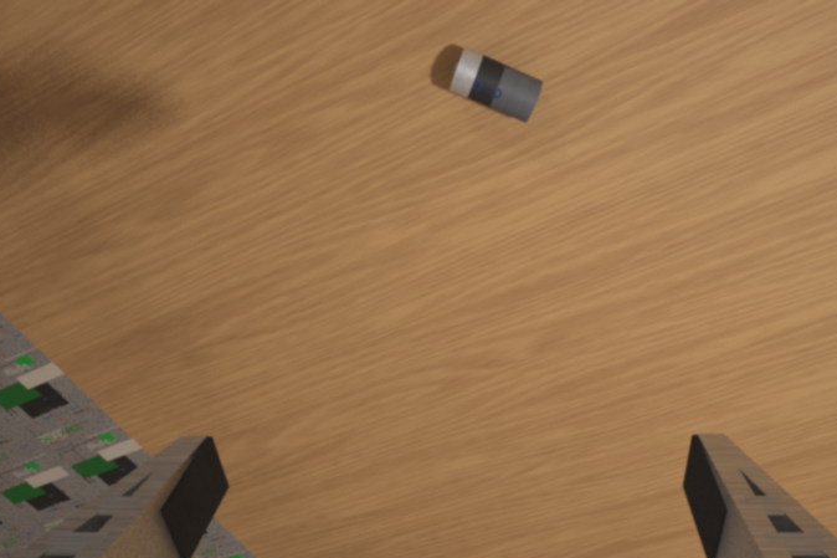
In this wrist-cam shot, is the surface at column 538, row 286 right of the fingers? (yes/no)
yes
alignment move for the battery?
right: 0.1 cm, up: 0.8 cm
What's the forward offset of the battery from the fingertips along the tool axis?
around 28.9 cm
